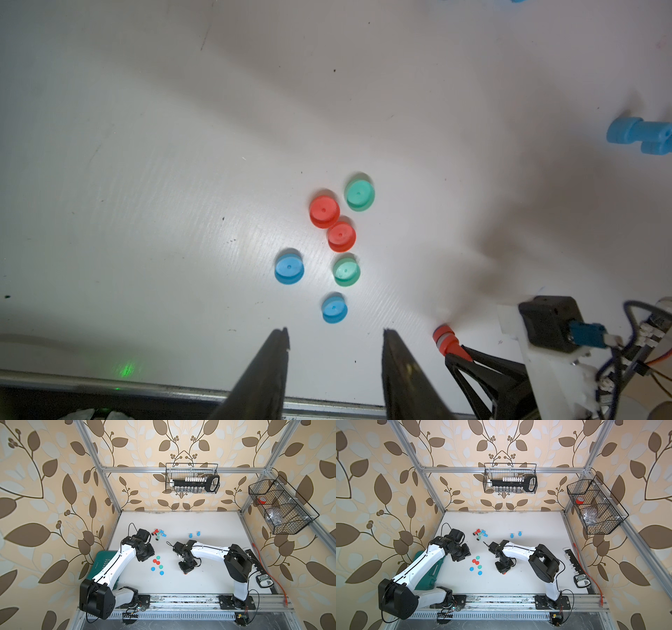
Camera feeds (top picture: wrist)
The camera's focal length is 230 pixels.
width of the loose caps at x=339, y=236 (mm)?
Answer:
27mm
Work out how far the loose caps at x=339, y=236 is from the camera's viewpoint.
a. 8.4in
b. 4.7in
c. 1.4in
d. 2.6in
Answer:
a
